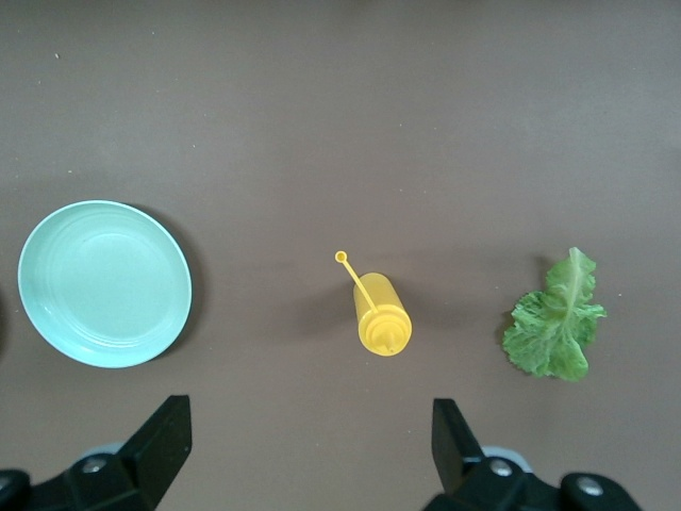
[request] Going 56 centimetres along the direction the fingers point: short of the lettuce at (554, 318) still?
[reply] No.
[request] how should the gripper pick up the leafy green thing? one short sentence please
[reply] pinch it gently so the leaf doesn't tear or get crushed.
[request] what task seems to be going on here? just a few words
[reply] robot picking up food-related items
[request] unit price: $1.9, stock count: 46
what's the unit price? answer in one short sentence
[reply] the unit price is $1.9.
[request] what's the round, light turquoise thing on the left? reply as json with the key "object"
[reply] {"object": "plate"}
